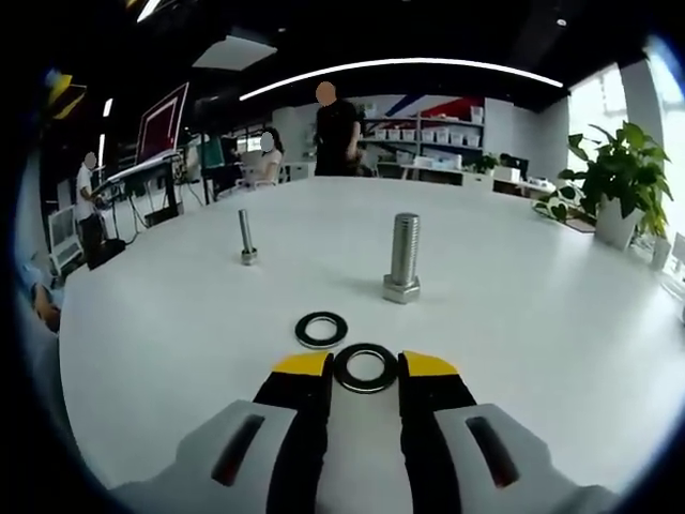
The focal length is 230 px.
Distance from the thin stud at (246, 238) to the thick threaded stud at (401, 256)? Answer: 15.8 cm.
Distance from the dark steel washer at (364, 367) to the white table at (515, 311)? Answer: 13.2 cm.
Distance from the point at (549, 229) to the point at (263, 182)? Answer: 216.3 cm.
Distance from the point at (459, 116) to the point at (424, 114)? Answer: 70.6 cm.
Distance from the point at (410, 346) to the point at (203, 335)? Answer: 13.7 cm.
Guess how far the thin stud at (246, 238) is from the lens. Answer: 21.5 cm.
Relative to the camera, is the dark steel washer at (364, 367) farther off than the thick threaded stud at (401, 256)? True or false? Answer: False.
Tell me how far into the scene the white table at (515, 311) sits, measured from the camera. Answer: 14.7 cm.
